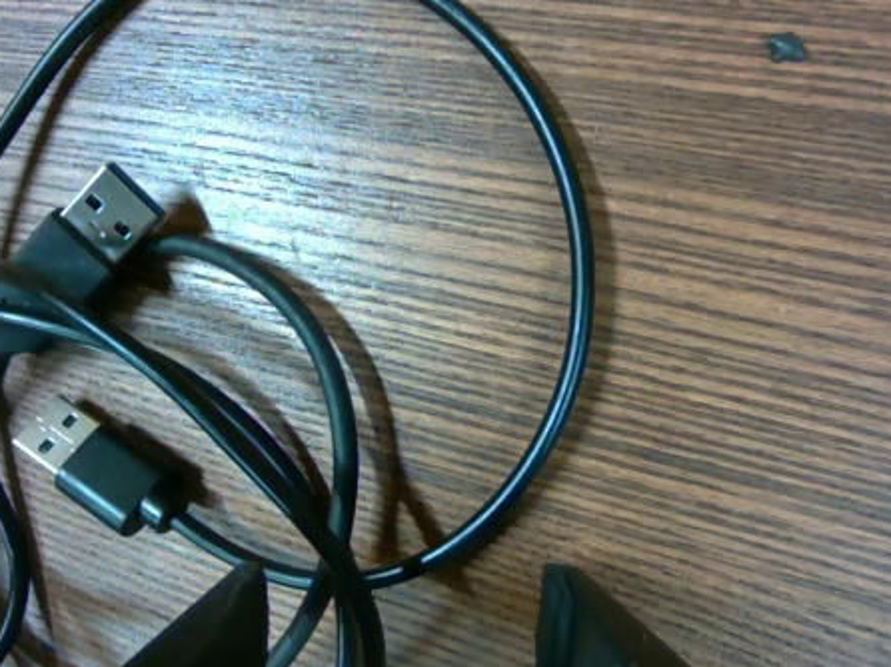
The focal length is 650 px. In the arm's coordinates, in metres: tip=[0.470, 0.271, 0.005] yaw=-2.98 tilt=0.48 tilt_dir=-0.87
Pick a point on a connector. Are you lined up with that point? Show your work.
Connector: at (110, 478)
Going straight down, the gripper lands at: (425, 576)
Gap right in the picture ≈ -0.056 m
Gap up in the picture ≈ 0.013 m
Picture right, in the arm's axes = (cos(yaw), sin(yaw)) = (cos(-2.98), sin(-2.98)) = (-0.987, -0.161)
Picture up, in the arm's axes = (-sin(yaw), cos(yaw)) = (0.161, -0.987)
Move = gap right × picture right + gap up × picture up = -0.056 × (-0.987, -0.161) + 0.013 × (0.161, -0.987) = (0.057, -0.004) m
New position = tip + move = (0.470, 0.271) + (0.057, -0.004) = (0.527, 0.267) m
Length of the move = √(0.057² + (-0.004)²) = 0.057 m
Lined up (within 0.02 m)? 0.057 ≥ 0.02, so no
